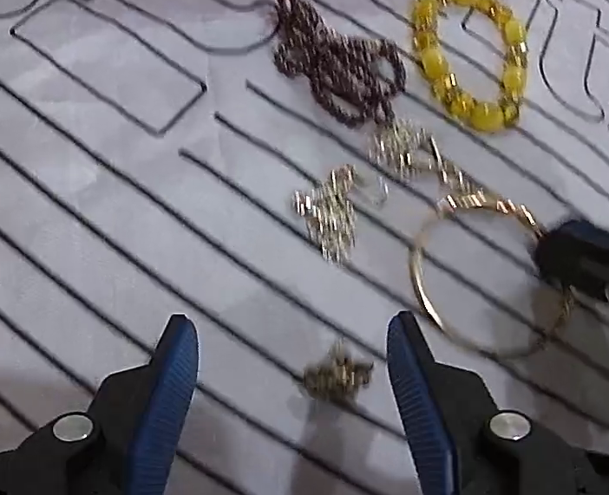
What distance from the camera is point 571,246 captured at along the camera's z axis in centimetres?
16.4

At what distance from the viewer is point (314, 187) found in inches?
6.74

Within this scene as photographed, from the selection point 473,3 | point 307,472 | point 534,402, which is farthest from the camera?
point 473,3

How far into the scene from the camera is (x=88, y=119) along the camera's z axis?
16.1 centimetres

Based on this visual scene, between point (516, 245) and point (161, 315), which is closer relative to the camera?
point (161, 315)

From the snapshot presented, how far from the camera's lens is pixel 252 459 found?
136 mm

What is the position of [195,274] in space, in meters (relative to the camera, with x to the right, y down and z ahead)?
(-0.031, 0.008, 0.152)

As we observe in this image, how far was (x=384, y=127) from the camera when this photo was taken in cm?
18.7

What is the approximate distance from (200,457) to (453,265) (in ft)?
0.326

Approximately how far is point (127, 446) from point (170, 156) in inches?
4.16

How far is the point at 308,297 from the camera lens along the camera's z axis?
158 millimetres

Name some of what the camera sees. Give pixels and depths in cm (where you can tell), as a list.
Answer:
- small dark earring (337, 373): 14.6 cm
- yellow bead bracelet (472, 55)
- thin gold bangle (427, 248)
- dark purple bead string (340, 65)

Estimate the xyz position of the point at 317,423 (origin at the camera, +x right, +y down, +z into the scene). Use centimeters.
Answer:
(0.4, 4.9, 14.4)

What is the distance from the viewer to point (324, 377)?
146 mm

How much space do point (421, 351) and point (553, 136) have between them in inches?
5.72

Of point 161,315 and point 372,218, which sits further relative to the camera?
point 372,218

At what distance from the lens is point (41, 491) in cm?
6.4

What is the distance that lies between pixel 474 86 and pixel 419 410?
15.4 cm
